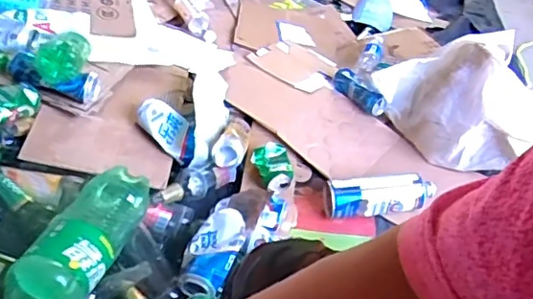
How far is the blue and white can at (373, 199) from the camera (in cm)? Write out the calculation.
Edge pixels: (325, 201), (436, 191)
Physical size ≈ 24.2 cm
Size in pixels = √((436 − 325)² + (201 − 191)²) = 111 px
Focal length ≈ 550 px
Depth = focal length × physical size ÷ size in pixels = 550 × 24.2 ÷ 111 = 119.9 cm
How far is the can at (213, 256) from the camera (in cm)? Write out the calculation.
Edge pixels: (234, 208), (189, 296)
Physical size ≈ 17.4 cm
Size in pixels = √((234 − 189)² + (296 − 208)²) = 99 px
Depth = focal length × physical size ÷ size in pixels = 550 × 17.4 ÷ 99 = 96.7 cm
